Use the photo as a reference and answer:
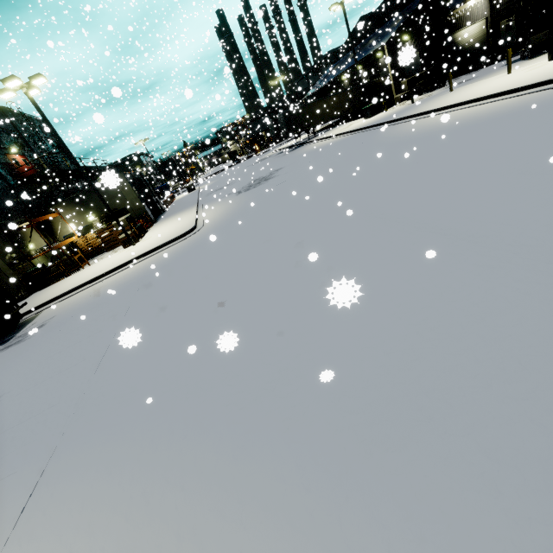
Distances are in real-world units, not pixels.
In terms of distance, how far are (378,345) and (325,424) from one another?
3.93 feet

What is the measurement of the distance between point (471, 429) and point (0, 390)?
1046cm

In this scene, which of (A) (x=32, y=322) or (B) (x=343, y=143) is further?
(B) (x=343, y=143)

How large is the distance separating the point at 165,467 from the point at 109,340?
508 centimetres

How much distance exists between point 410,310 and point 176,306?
574cm

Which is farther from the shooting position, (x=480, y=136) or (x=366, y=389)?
(x=480, y=136)

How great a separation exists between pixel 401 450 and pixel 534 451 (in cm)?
94

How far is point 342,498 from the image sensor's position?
2316mm

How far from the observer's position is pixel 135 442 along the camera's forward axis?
379 centimetres

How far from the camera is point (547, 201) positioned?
461 centimetres

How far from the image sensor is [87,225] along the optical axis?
24859 mm

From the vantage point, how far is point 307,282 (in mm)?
5598

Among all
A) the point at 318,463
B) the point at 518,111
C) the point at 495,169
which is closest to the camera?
the point at 318,463

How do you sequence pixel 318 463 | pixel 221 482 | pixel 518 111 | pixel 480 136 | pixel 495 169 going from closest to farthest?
pixel 318 463 < pixel 221 482 < pixel 495 169 < pixel 480 136 < pixel 518 111

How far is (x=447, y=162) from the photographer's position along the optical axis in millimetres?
8227

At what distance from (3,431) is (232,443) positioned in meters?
5.57

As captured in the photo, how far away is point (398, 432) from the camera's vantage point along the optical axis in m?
2.56

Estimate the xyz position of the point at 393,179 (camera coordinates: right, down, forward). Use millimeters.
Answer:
(3811, -3164, 9000)

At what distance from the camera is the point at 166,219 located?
24500 millimetres

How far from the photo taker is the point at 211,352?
4867mm

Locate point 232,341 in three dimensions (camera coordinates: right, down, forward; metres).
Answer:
(-0.26, 0.39, 1.65)

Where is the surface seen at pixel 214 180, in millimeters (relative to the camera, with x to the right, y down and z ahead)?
(-11717, -18271, 52438)

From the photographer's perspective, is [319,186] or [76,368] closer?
[76,368]
